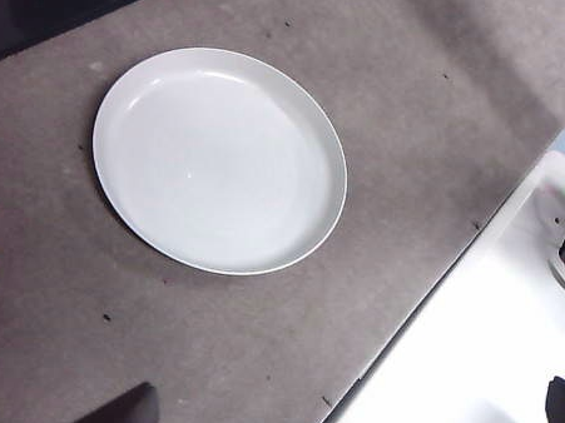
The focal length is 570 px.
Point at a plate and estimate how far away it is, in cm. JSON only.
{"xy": [221, 158], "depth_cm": 43.6}
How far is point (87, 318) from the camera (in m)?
0.363
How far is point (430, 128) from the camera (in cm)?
54.3
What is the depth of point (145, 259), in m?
0.391
